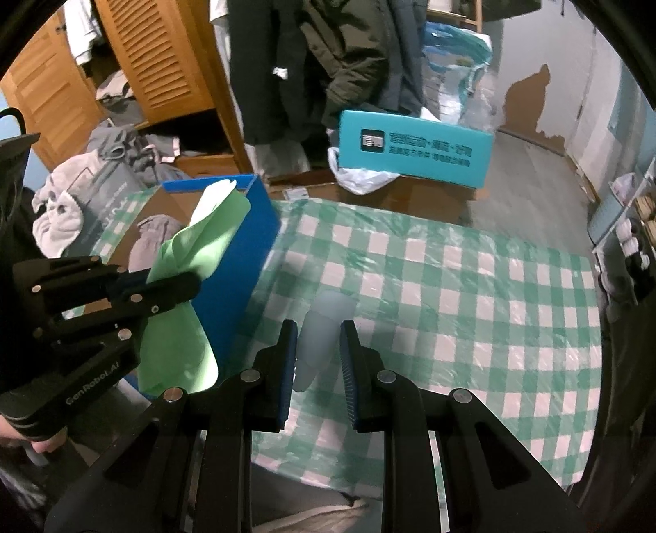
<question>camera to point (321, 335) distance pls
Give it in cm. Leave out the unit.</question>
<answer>12.0</answer>
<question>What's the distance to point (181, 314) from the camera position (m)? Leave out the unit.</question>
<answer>0.142</answer>
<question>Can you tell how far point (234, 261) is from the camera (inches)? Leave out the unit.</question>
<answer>11.5</answer>
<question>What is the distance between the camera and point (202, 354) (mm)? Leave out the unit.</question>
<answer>145</answer>
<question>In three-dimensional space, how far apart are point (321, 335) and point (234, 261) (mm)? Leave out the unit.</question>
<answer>205</answer>
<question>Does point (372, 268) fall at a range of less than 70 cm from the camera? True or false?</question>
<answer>True.</answer>
